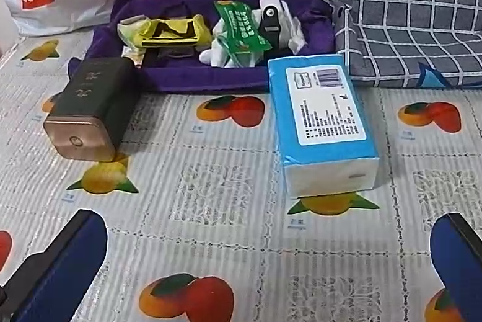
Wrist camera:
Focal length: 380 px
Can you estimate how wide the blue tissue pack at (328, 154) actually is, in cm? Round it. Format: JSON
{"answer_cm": 9}
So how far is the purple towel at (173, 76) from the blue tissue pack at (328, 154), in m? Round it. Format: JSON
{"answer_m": 0.24}
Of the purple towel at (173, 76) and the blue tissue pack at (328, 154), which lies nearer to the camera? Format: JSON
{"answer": "blue tissue pack"}
